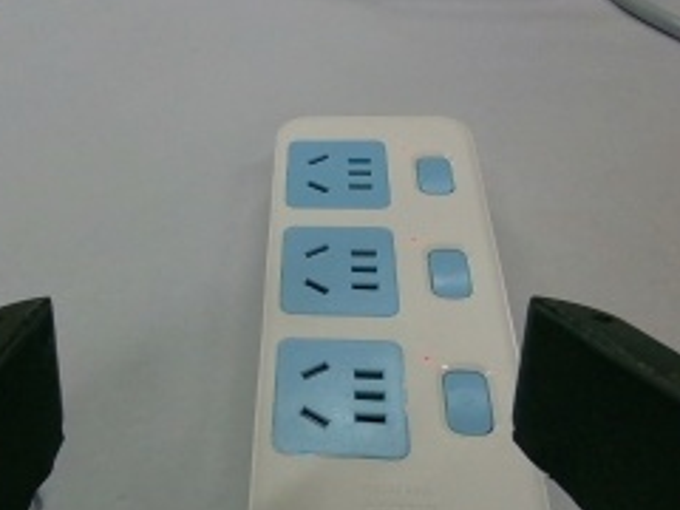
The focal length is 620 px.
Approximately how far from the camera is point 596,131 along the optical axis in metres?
0.281

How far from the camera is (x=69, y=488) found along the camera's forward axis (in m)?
0.166

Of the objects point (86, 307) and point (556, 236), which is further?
point (556, 236)

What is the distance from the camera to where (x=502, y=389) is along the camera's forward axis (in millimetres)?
169

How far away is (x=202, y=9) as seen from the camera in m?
0.336

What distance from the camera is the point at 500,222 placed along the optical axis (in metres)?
0.244

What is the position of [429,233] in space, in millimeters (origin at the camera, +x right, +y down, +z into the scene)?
(27, -6, 201)

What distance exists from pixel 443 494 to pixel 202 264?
0.118 meters

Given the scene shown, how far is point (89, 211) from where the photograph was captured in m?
0.237

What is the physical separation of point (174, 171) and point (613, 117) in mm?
189

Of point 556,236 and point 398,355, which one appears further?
point 556,236

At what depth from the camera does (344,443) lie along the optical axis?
0.155m

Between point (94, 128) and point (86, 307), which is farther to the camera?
point (94, 128)

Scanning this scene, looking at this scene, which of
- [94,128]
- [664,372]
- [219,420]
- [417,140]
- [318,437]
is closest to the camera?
[664,372]

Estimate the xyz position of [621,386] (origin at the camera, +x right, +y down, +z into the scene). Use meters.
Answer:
(0.035, 0.017, 0.082)

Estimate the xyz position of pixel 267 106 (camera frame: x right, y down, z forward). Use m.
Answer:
(-0.034, -0.068, 0.283)

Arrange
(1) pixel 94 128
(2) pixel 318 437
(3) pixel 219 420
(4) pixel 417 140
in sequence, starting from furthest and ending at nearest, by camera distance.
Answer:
(1) pixel 94 128, (4) pixel 417 140, (3) pixel 219 420, (2) pixel 318 437

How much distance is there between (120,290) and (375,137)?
0.107 m

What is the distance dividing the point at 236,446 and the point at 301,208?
7.9 centimetres

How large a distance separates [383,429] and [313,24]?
240mm

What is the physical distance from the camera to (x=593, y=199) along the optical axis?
254 millimetres

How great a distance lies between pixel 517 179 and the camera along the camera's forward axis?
0.853 feet

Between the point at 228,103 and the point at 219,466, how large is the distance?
0.567ft
